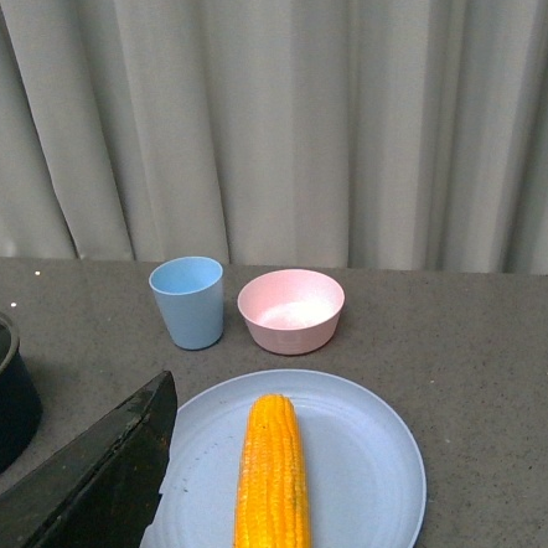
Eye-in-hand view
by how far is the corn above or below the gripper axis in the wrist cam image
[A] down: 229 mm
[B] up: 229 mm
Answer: [A]
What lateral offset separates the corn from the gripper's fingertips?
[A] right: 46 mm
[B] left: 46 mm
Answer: [B]
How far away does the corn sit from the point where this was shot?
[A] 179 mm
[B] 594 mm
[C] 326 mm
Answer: [C]
